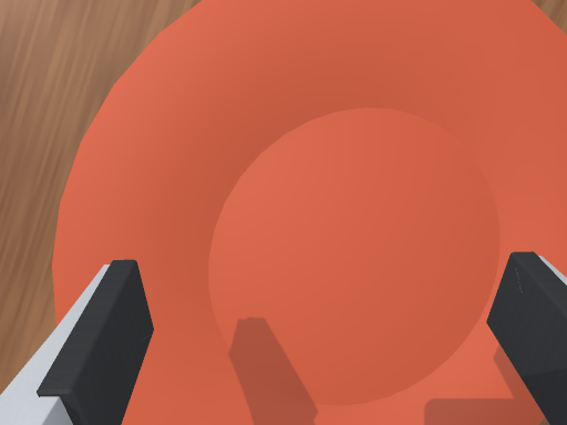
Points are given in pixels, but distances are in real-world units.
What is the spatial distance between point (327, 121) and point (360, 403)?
112mm

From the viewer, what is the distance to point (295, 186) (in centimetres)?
13.4

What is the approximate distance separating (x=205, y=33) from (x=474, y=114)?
0.096 meters

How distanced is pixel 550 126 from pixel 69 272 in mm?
167

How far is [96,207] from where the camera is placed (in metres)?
0.110

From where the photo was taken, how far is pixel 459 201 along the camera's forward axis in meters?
0.149

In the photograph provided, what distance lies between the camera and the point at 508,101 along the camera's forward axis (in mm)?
137

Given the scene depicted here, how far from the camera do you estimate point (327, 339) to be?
0.149m

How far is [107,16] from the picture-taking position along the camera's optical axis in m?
0.116

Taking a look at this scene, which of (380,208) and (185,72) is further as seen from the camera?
(380,208)

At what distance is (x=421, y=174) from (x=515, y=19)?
0.056 meters

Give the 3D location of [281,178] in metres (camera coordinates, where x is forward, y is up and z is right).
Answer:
(0.133, 0.011, -0.001)

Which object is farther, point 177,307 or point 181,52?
point 177,307

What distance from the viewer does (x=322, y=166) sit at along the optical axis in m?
0.135

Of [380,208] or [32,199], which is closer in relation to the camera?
[32,199]

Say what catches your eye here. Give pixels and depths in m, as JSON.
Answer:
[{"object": "plate", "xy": [326, 207], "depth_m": 0.138}]

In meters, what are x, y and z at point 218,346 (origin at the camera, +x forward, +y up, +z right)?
(0.139, -0.048, -0.023)

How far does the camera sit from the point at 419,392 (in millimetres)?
161
